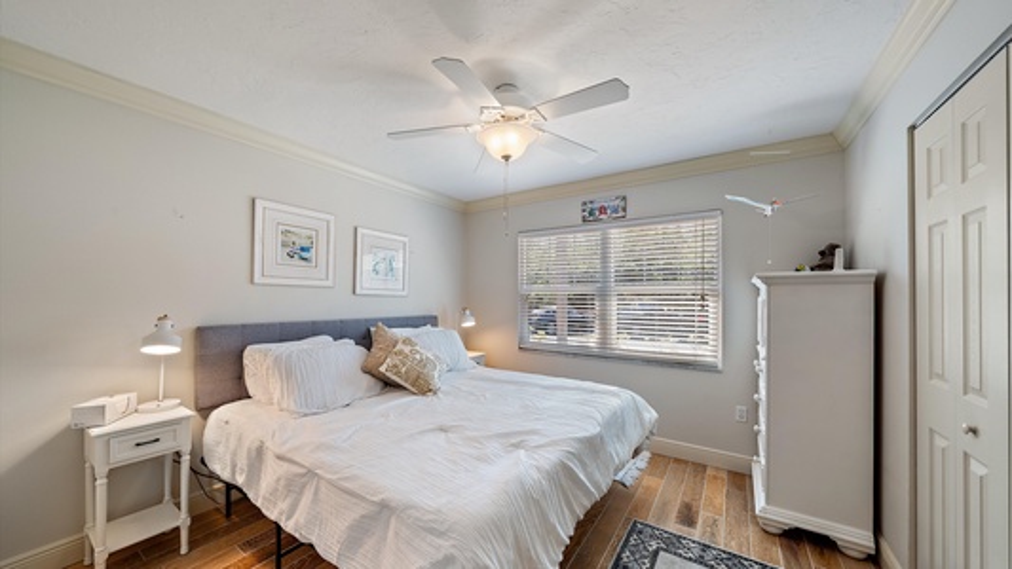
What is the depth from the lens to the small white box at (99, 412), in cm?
182.8
